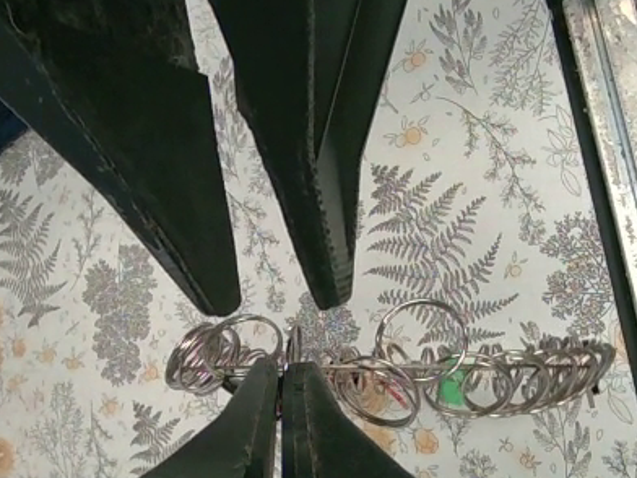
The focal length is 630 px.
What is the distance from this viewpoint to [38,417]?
0.606 m

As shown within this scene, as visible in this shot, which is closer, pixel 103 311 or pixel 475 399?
pixel 475 399

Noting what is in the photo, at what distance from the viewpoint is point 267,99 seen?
96 mm

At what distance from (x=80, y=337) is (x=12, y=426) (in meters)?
0.131

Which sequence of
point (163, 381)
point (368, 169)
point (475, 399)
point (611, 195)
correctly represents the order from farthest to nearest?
point (163, 381) → point (368, 169) → point (475, 399) → point (611, 195)

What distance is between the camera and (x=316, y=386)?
0.119 m

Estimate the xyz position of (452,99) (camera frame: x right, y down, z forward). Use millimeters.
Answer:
(97, -100, 472)

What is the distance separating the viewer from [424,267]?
1.522 feet

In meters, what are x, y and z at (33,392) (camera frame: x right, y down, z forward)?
(-0.288, 0.154, 0.613)

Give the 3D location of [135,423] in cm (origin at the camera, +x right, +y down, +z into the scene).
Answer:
(-16.6, 16.7, 55.5)

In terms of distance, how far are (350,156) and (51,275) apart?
561 mm

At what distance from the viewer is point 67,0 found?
0.330 ft

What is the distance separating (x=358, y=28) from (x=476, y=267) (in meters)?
0.341

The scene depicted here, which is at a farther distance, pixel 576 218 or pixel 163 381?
pixel 163 381

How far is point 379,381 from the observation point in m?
0.467

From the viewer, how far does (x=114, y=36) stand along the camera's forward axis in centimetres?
11.2

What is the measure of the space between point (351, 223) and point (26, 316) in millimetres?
587

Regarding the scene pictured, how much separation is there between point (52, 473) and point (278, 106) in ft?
1.996

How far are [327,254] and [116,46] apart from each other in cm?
5.3

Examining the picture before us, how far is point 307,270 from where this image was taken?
0.124m

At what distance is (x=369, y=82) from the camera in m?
0.132

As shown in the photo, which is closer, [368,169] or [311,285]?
[311,285]

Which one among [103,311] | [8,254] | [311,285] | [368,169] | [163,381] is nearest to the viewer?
[311,285]
